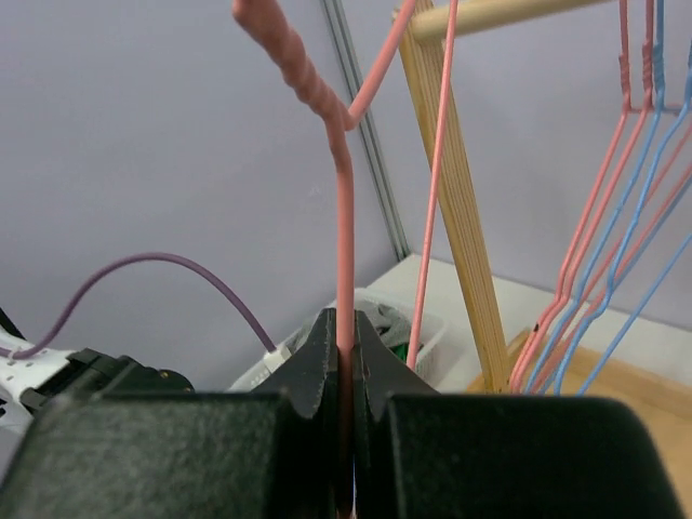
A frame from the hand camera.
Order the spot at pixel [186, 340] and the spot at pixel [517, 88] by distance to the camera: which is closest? The spot at pixel [517, 88].
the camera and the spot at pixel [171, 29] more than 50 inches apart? No.
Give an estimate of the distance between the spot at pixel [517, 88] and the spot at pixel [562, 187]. Approx. 7.2 inches.
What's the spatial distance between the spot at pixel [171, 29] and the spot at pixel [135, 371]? Approx. 24.9 inches.
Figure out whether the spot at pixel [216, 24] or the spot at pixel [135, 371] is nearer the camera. The spot at pixel [135, 371].
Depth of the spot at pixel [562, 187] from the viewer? Approx. 28.2 inches.
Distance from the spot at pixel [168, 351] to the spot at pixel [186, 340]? Approx. 1.6 inches.
